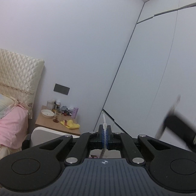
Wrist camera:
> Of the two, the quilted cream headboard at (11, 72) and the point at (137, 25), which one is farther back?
point at (137, 25)
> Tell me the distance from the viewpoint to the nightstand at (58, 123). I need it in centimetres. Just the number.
94.9
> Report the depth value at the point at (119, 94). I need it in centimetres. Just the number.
117.5
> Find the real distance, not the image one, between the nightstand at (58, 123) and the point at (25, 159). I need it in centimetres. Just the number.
96.9
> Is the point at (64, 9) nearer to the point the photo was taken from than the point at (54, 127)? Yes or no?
no
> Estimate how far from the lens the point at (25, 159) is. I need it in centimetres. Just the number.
5.2
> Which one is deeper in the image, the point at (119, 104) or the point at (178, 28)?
point at (119, 104)
